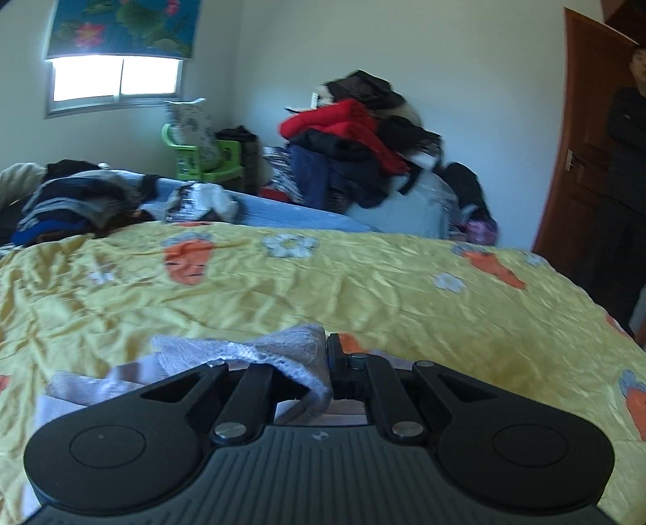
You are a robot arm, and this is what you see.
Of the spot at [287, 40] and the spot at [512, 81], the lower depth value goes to the spot at [512, 81].
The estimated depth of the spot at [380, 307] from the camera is 0.4 metres.
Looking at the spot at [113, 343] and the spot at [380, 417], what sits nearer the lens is the spot at [380, 417].
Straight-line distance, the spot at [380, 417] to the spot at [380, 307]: 0.3 metres.
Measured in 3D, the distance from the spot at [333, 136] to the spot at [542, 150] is 1.4 metres.
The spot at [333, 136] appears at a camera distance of 1.3 metres.
